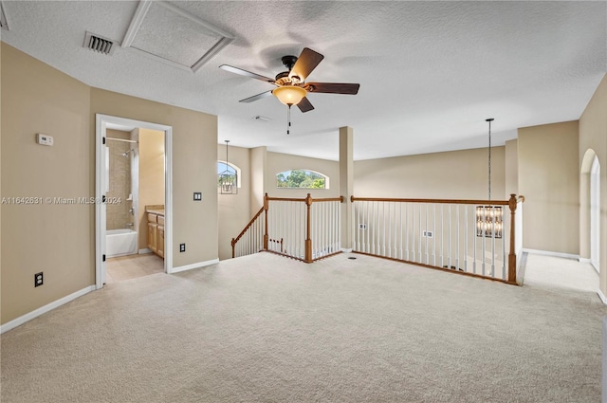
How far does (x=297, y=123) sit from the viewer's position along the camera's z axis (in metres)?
4.96

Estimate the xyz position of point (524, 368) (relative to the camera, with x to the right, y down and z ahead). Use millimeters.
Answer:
(1441, 1086, 1747)

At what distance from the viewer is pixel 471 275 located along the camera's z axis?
11.9 ft

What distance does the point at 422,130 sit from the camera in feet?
17.6

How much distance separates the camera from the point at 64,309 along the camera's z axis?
271cm

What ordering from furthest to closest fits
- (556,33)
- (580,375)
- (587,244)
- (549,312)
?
1. (587,244)
2. (549,312)
3. (556,33)
4. (580,375)

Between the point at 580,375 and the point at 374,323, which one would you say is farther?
the point at 374,323

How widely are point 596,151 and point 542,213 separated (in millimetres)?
1873

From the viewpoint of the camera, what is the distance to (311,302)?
2830mm

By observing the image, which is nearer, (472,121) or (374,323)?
(374,323)

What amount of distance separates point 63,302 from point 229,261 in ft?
7.09

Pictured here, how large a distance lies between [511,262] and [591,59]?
2285mm

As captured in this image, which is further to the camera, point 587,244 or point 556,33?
point 587,244

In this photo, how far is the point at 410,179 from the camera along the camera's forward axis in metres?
8.70

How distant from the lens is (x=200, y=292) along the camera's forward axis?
3.14 meters

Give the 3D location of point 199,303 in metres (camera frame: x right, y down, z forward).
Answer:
(-1.09, 1.07, 2.81)

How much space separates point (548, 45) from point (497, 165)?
567 centimetres

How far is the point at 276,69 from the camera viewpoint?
277 centimetres

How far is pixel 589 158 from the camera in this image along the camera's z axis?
412 cm

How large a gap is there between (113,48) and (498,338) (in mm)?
4037

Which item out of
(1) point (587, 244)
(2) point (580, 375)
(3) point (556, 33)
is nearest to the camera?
(2) point (580, 375)

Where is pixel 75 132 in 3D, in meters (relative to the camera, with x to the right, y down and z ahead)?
(-2.57, -0.78, 3.02)

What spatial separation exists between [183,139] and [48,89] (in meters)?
1.56
